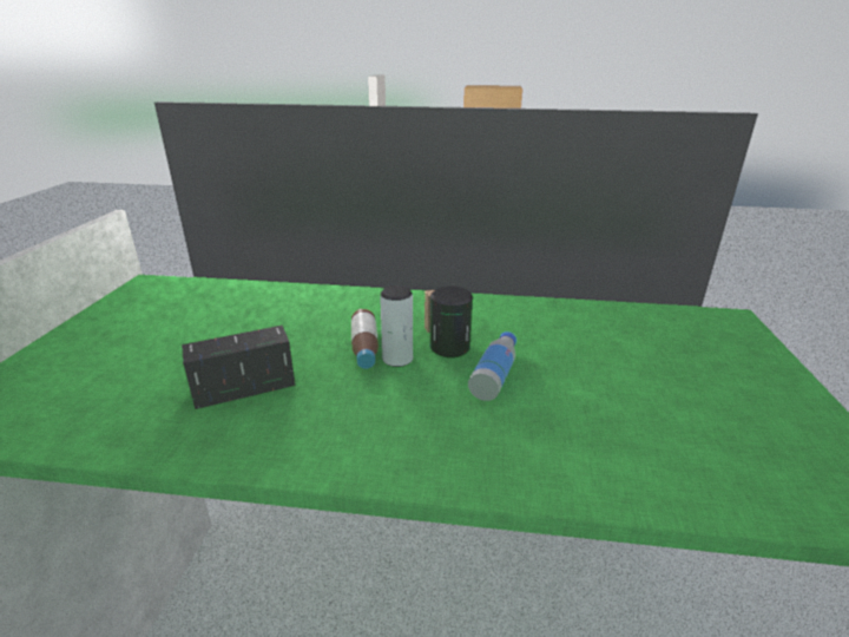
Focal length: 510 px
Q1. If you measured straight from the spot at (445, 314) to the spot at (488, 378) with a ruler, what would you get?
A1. 5.7 inches.

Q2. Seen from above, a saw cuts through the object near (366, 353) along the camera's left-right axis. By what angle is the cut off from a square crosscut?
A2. 8 degrees.

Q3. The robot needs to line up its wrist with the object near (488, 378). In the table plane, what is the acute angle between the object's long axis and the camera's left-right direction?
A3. 68 degrees.

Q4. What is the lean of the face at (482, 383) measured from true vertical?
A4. 0 degrees.

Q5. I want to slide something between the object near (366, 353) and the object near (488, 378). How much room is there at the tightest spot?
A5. 6.5 inches.

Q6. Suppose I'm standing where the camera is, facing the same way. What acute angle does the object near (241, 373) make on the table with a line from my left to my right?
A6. 24 degrees.

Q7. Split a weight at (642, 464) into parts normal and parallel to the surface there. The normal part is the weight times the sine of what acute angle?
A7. 90 degrees.

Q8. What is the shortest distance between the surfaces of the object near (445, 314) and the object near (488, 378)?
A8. 1.5 inches.

